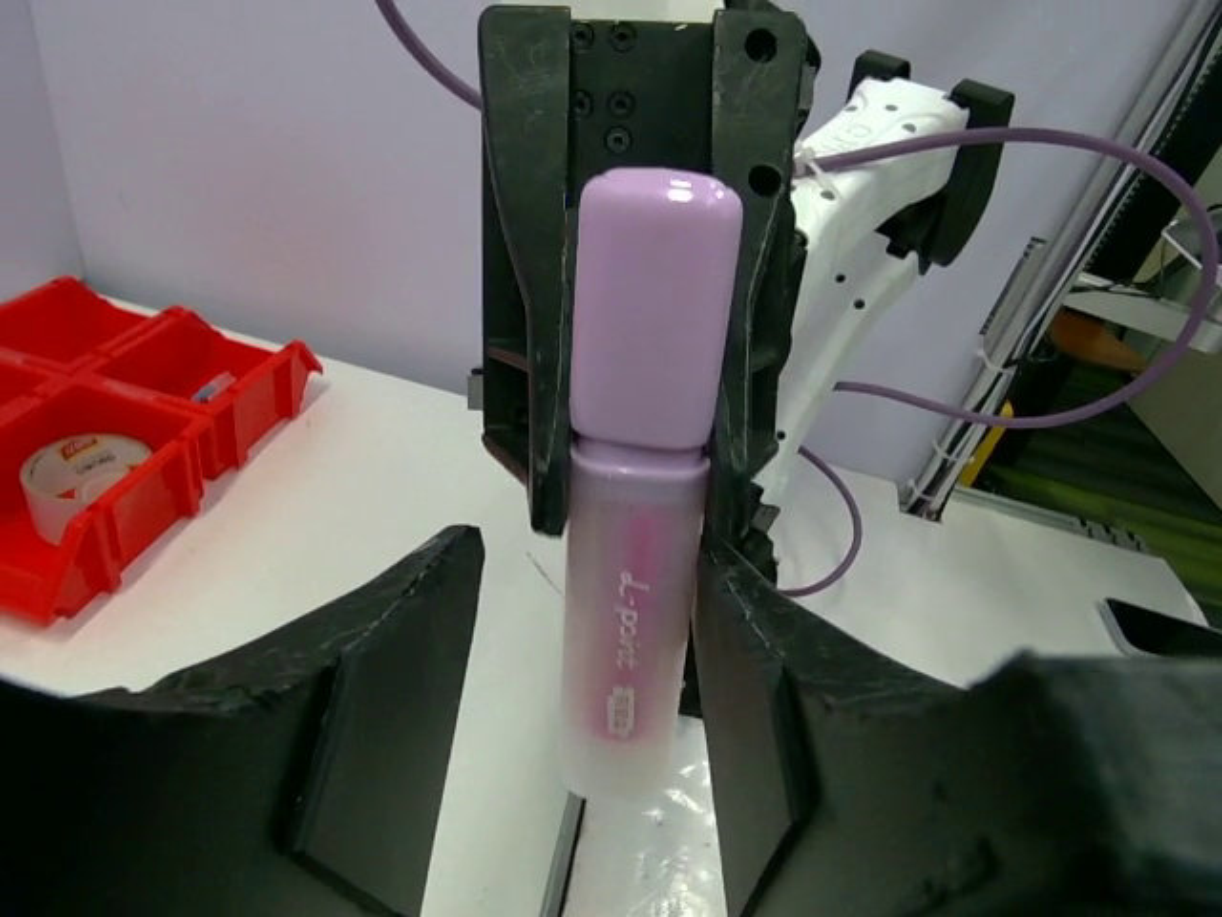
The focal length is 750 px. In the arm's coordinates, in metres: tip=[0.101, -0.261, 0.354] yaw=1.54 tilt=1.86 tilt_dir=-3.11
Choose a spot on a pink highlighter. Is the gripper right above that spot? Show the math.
Pink highlighter: pixel (659, 230)
Where the gripper would land: (580, 549)
Offset right in the picture ≈ -0.001 m
Offset up in the picture ≈ -0.009 m (measured parallel to the ground, though from here the point appears above the landing spot)
Picture right, in the arm's axes = (cos(yaw), sin(yaw)) = (cos(1.54), sin(1.54)) = (0.031, 1.000)
Picture up, in the arm's axes = (-sin(yaw), cos(yaw)) = (-1.000, 0.031)
Move = offset right × picture right + offset up × picture up = -0.001 × (0.031, 1.000) + (-0.009) × (-1.000, 0.031) = (0.009, -0.001) m
Goal = tip + move = (0.101, -0.261) + (0.009, -0.001) = (0.110, -0.262) m
Distance to move = √(0.009² + (-0.001)²) = 0.009 m
Lined up (within 0.02 m)? 0.009 < 0.02, so yes
